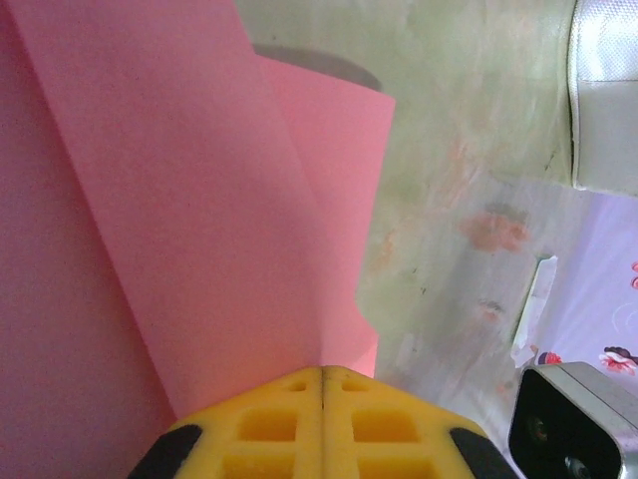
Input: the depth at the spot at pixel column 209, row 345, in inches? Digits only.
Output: 2.8
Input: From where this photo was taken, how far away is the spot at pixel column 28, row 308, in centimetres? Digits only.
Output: 5.1
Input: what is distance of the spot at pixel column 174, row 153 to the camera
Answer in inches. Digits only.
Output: 2.3
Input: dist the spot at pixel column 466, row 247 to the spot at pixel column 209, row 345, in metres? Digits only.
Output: 0.142
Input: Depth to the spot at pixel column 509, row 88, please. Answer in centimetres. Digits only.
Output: 16.7
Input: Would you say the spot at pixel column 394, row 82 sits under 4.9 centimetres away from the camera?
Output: no
